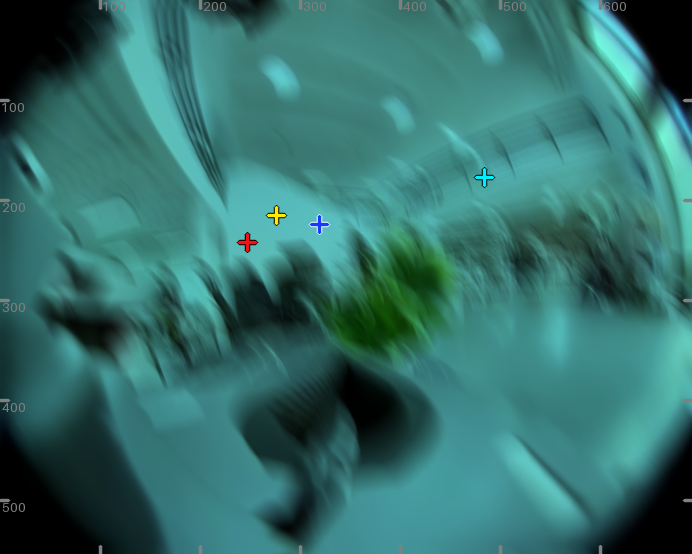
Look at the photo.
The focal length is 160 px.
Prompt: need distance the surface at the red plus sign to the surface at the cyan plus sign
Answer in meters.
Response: Around 5.81m

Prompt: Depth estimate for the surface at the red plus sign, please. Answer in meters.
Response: Around 3.20m

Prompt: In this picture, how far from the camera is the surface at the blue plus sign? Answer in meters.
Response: Around 4.04m

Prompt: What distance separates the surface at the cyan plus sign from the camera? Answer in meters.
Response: Around 2.95m

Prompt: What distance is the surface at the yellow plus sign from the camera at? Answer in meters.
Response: Around 3.52m

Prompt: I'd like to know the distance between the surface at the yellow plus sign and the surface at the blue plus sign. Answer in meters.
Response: Around 1.09m

